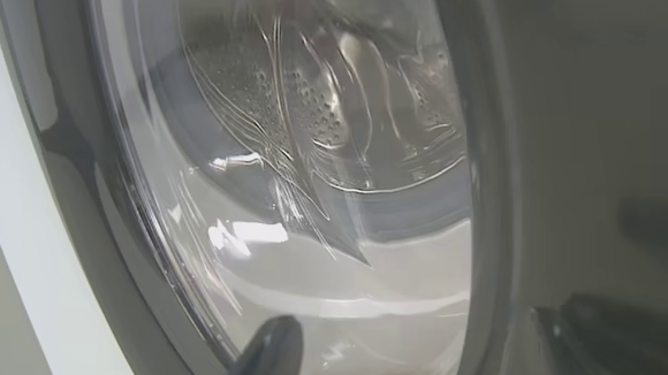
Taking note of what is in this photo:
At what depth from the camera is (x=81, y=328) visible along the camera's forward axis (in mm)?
523

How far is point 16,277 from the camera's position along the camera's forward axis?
0.50 m

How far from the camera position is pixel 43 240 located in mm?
483

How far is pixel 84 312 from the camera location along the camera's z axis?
0.51 metres
